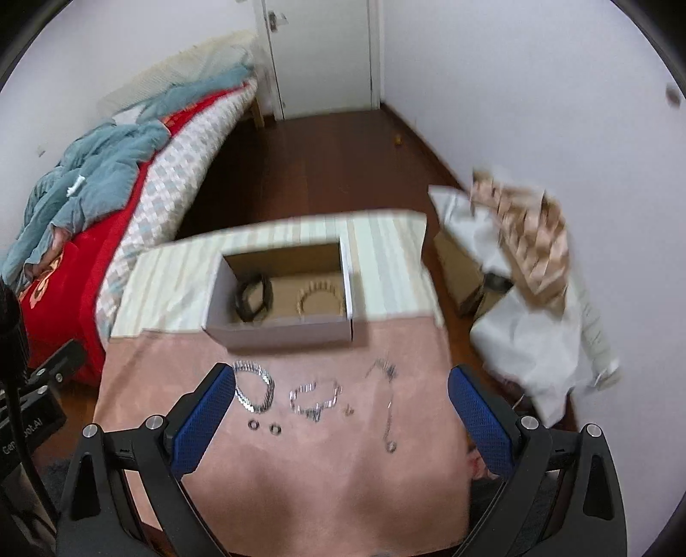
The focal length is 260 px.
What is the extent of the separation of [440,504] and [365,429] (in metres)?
0.14

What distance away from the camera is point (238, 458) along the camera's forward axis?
26.4 cm

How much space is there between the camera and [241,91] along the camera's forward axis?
1.21 meters

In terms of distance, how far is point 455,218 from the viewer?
2.616 feet

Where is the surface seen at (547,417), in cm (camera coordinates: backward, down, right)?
(-48.7, 33.9, 55.5)

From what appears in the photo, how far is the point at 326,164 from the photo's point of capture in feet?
4.62

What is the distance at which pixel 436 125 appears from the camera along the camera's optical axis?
1179 mm

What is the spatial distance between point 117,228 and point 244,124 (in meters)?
1.97

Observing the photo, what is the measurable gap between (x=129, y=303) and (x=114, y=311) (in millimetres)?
44

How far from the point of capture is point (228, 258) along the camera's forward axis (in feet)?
1.19

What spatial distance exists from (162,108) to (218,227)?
48.26 inches

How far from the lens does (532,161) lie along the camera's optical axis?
23.74 inches

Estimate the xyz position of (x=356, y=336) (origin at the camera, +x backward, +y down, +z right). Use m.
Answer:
(-0.351, 0.059, 0.021)

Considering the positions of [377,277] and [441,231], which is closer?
[377,277]

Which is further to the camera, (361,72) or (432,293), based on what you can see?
(361,72)

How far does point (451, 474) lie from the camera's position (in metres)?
0.24

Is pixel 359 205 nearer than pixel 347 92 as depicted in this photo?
Yes

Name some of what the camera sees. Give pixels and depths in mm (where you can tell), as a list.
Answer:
- thin chain necklace (388, 403)
- beaded pale bracelet (320, 300)
- pink cloth (300, 480): 250 mm
- silver link bracelet (254, 389)
- tiny stud (348, 410): 297 mm
- open cardboard box (283, 330): 303 mm
